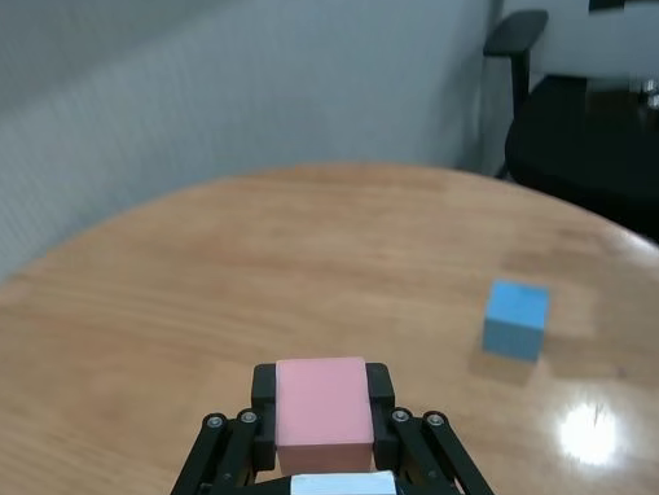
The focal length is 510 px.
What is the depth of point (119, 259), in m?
0.431
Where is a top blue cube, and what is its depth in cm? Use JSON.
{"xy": [515, 302], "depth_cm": 28.2}
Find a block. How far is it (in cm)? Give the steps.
Location: (323, 399)
Opposite edges: (276, 417), (371, 414)
Size in the image = √((371 − 276)² + (417 − 414)²) = 95 px
Real size ≈ 2.8 cm
Depth = focal length × real size ÷ size in the image = 510 × 2.8 ÷ 95 = 15.0 cm
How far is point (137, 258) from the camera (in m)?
0.427
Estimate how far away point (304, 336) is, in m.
0.331
